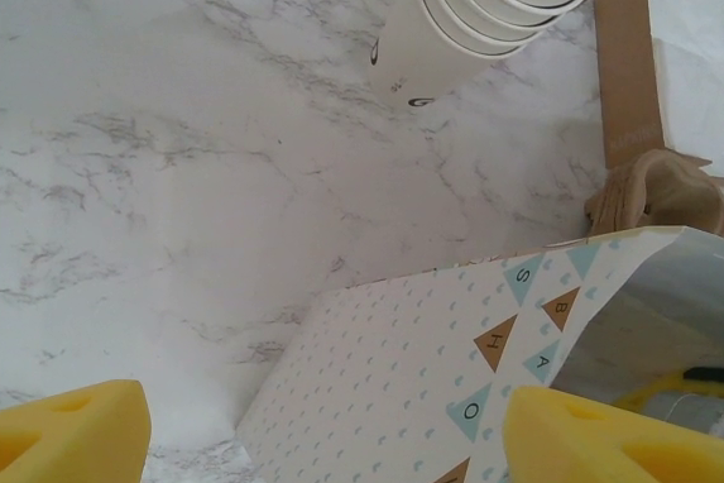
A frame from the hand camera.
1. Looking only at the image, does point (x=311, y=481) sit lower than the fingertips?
Yes
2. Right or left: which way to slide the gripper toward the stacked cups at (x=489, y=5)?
Right
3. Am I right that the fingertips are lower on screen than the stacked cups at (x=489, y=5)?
Yes
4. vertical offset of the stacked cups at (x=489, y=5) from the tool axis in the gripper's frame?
Up by 0.06 m
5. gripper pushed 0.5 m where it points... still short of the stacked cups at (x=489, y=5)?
No
